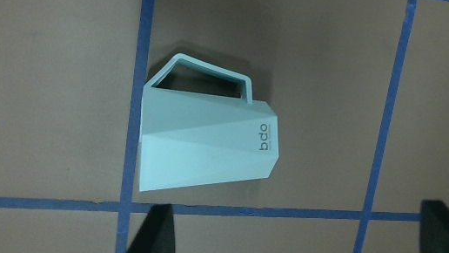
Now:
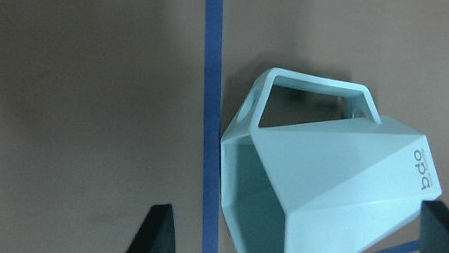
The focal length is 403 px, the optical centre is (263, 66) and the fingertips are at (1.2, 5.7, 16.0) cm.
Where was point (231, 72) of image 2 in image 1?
[156, 51]
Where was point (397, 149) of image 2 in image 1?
[245, 119]
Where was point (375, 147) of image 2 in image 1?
[226, 113]
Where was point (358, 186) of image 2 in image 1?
[204, 134]
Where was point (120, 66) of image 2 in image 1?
[81, 36]
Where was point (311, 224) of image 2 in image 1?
[164, 147]
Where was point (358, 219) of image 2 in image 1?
[202, 155]
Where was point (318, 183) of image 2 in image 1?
[174, 124]
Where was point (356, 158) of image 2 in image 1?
[210, 117]
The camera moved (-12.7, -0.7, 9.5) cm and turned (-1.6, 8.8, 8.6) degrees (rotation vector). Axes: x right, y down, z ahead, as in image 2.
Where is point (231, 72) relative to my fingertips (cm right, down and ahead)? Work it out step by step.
Same point in image 1: (156, 51)
Lens distortion: small
Corrected for the turn = (156, 51) rotated by (1.6, -8.8, -8.6) degrees = (84, 61)
Parallax in x = 84 - 231 = -147 px
Pixels from centre = 84 - 263 = -179 px
Depth = (focal length · move right - pixels from centre · move ahead) / parallax = (403 · (-12.7) - (-179) · 9.5) / (-147) = (-5118.1 - (-1700.5)) / (-147) = -3417.6 / (-147) = 23.2 cm
Right of the camera = (x - centre x) · depth / focal length = (231 - 263) · 23.2 / 403 = -1.8 cm
Down from the camera = (y - centre y) · depth / focal length = (72 - 66) · 23.2 / 403 = 0.3 cm
From the fingertips = (right, down, depth) - fingertips = (-1.8, 0.3, 23.2) - (1.2, 5.7, 16.0) = (-3.0, -5.4, 7.2) cm
Between the fingers? no
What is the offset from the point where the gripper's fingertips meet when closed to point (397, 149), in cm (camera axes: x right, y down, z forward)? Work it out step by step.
Same point in image 1: (245, 119)
Lens distortion: small
Corrected for the turn = (245, 119) rotated by (1.6, -8.8, -8.6) degrees = (190, 115)
Parallax in x = 190 - 397 = -207 px
Pixels from centre = 190 - 263 = -73 px
Depth = (focal length · move right - pixels from centre · move ahead) / parallax = (403 · (-12.7) - (-73) · 9.5) / (-207) = (-5118.1 - (-693.5)) / (-207) = -4424.6 / (-207) = 21.4 cm
Right of the camera = (x - centre x) · depth / focal length = (397 - 263) · 21.4 / 403 = 7.1 cm
Down from the camera = (y - centre y) · depth / focal length = (149 - 66) · 21.4 / 403 = 4.4 cm
From the fingertips = (right, down, depth) - fingertips = (7.1, 4.4, 21.4) - (1.2, 5.7, 16.0) = (5.9, -1.3, 5.4) cm
Between the fingers? no
